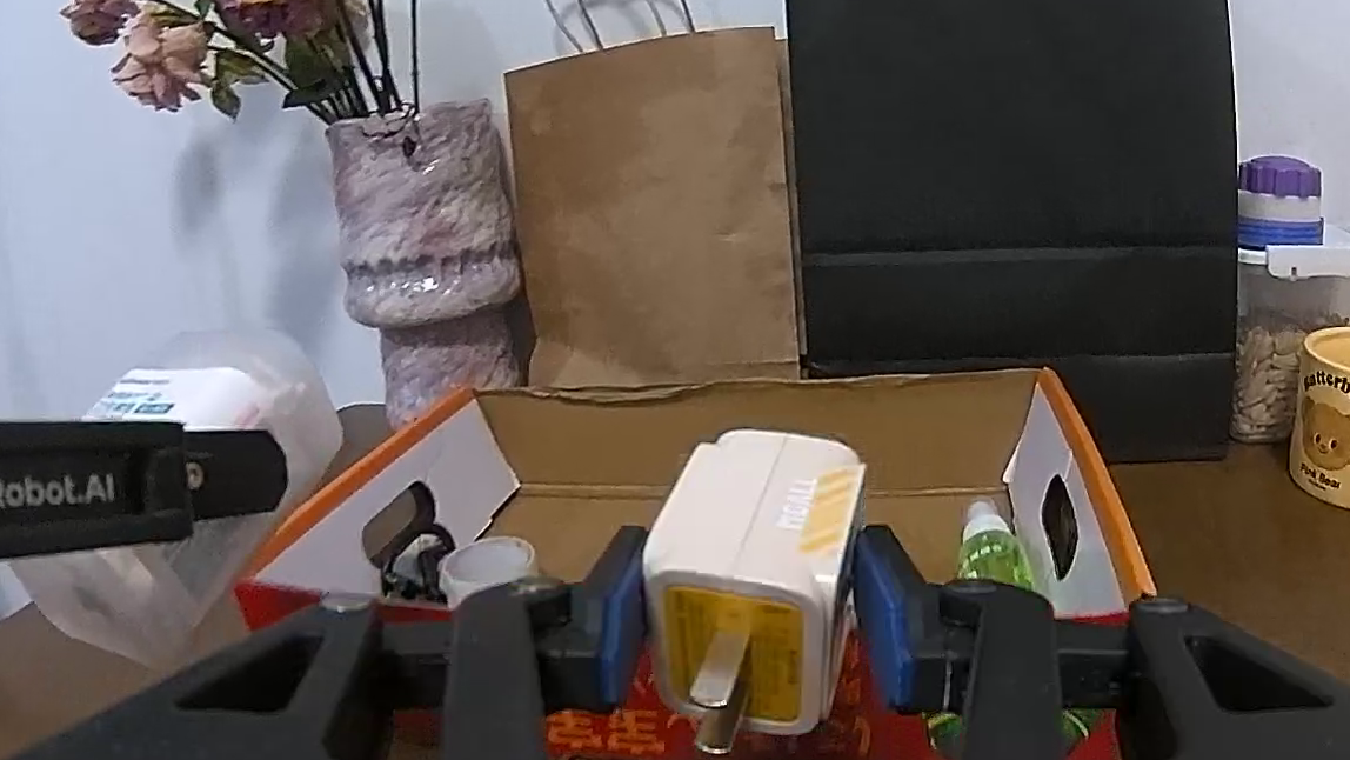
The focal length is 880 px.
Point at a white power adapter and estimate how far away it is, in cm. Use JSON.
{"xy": [753, 572], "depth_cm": 12.6}
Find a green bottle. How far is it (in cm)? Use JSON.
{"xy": [988, 537], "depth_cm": 36.8}
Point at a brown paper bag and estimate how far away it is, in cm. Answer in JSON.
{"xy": [661, 208], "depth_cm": 57.9}
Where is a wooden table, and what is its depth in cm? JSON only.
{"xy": [1342, 585], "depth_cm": 33.1}
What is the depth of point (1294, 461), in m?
0.434
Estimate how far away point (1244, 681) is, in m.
0.074
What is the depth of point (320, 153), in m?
0.719
